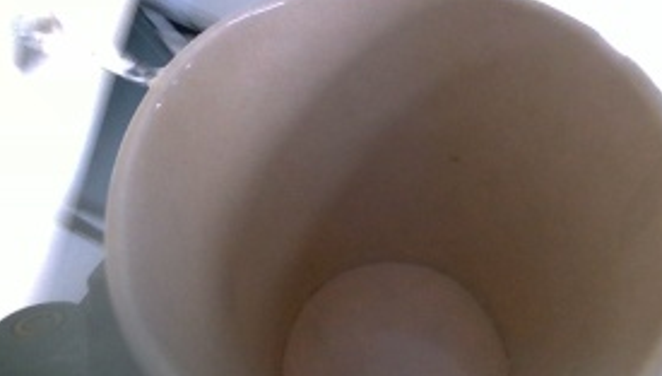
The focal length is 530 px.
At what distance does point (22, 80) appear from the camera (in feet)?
1.017

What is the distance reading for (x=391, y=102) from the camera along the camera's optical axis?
0.356 feet

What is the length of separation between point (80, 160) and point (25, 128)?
74 mm

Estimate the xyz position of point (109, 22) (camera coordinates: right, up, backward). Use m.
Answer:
(-0.161, 0.120, -0.377)

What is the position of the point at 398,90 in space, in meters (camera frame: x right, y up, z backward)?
(0.014, 0.020, -0.106)

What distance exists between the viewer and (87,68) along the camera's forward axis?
0.370 metres

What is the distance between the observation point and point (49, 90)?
33.7cm

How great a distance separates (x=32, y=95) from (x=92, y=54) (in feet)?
0.208

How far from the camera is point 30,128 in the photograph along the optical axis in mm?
331

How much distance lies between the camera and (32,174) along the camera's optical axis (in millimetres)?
350

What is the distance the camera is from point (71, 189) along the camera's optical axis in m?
0.401

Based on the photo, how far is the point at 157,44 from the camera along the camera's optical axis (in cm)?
100.6

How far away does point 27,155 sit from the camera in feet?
1.109

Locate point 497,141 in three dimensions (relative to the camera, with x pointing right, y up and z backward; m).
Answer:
(0.032, 0.009, -0.102)
